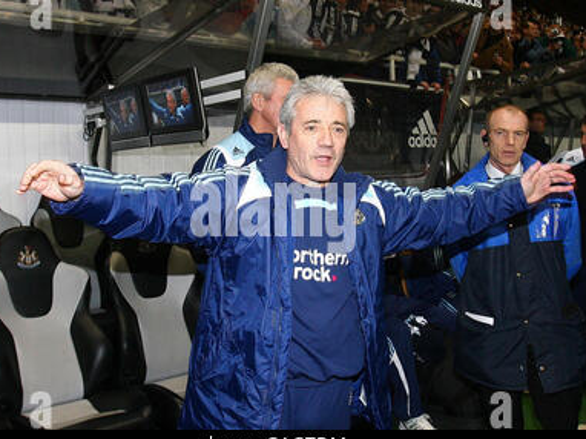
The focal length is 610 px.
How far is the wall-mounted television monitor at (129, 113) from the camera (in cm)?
331.0
